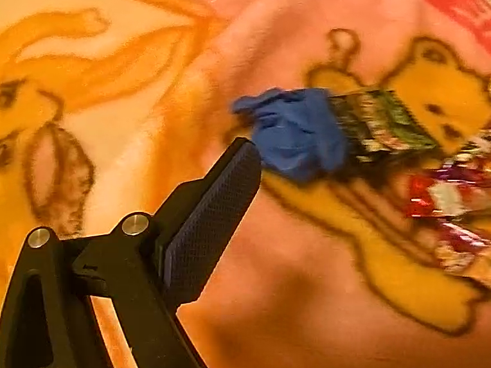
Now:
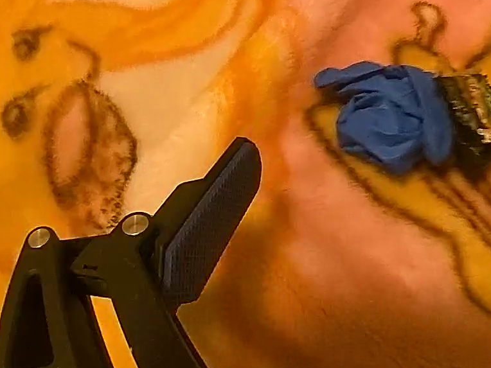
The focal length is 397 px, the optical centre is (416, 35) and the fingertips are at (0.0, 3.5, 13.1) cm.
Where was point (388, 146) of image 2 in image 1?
[285, 158]
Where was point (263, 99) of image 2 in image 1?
[187, 127]
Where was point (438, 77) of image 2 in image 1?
[330, 96]
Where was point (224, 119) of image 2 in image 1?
[155, 144]
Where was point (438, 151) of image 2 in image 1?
[331, 162]
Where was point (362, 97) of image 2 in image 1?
[265, 119]
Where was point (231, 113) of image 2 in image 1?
[160, 139]
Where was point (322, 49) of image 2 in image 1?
[240, 80]
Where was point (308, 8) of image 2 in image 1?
[226, 46]
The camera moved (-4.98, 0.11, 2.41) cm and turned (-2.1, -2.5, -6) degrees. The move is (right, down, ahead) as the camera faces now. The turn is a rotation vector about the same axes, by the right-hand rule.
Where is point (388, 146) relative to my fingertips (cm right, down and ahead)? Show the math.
In image 1: (285, 158)
Lens distortion: too large to triangulate
Estimated depth ≈ 16.2 cm
Right of the camera ≈ -1.2 cm
Down from the camera ≈ 4.7 cm
From the fingertips = (right, down, depth) - fingertips = (-1.2, 4.7, 16.2) - (0.0, 3.5, 13.1) = (-1.2, 1.2, 3.1) cm
Between the fingers? no
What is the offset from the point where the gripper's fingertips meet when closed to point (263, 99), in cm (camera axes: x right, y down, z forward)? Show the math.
In image 1: (187, 127)
Lens distortion: too large to triangulate
Estimated depth ≈ 16.2 cm
Right of the camera ≈ -6.6 cm
Down from the camera ≈ 2.8 cm
From the fingertips = (right, down, depth) - fingertips = (-6.6, 2.8, 16.2) - (0.0, 3.5, 13.1) = (-6.6, -0.7, 3.1) cm
Between the fingers? no
